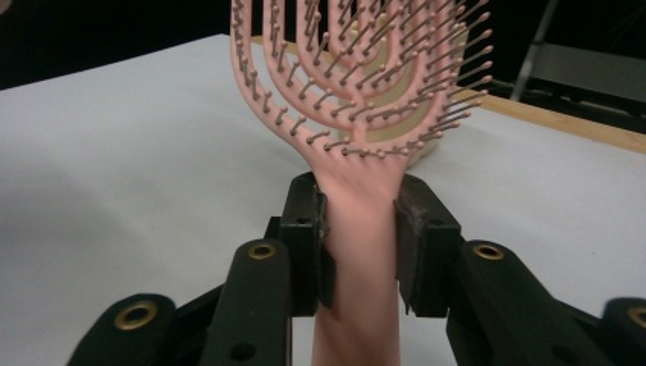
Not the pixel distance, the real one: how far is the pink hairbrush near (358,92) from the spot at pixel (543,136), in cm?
35.2 cm

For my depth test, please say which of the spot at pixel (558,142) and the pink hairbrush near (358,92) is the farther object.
the spot at pixel (558,142)

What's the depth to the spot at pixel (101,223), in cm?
24.0 cm

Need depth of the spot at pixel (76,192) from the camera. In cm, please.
26.6 cm

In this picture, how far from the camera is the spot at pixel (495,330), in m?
0.051 m

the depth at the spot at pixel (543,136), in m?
0.345 m

